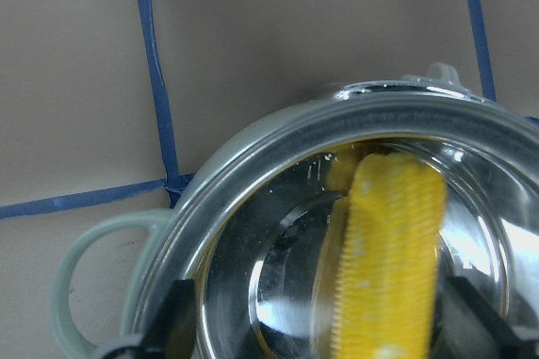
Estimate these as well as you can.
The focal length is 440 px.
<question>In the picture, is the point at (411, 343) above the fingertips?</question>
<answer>No.</answer>
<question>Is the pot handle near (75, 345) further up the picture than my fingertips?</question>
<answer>No.</answer>
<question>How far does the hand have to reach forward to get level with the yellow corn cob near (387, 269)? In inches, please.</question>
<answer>2.7 inches.</answer>
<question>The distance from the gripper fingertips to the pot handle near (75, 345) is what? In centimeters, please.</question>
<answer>10.7 centimeters.</answer>
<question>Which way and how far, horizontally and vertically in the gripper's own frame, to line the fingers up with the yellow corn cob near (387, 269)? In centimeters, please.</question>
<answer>4.3 centimeters to the right, 2.2 centimeters down.</answer>
